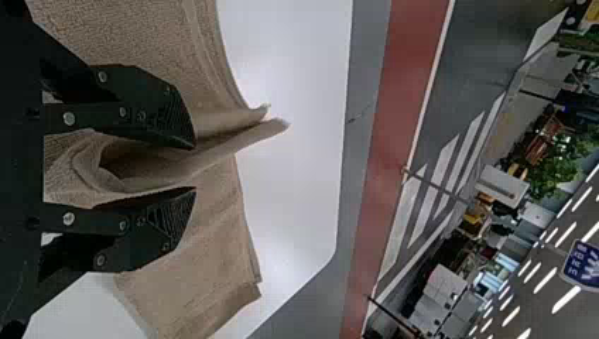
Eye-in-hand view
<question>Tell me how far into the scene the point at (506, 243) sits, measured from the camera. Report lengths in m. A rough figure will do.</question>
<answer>Its depth is about 9.0 meters.</answer>
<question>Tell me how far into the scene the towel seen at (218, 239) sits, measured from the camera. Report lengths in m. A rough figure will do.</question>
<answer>Its depth is about 0.4 meters.</answer>
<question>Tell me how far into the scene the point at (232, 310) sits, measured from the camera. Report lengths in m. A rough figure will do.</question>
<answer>Its depth is about 0.5 meters.</answer>
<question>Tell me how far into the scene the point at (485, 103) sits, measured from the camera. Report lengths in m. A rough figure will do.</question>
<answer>Its depth is about 4.7 meters.</answer>
